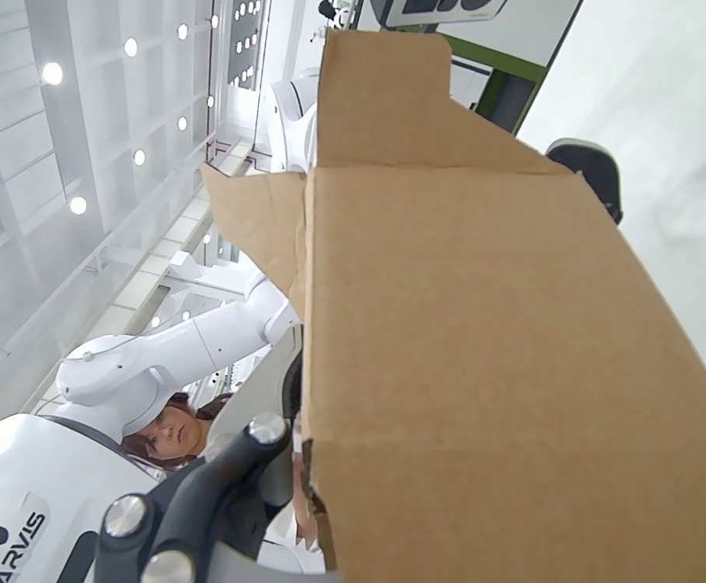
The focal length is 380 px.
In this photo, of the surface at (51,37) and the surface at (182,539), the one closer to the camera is the surface at (182,539).
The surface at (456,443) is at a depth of 2.4 in.
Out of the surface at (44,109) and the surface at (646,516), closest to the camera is the surface at (646,516).
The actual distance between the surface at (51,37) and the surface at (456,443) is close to 239.9 in.
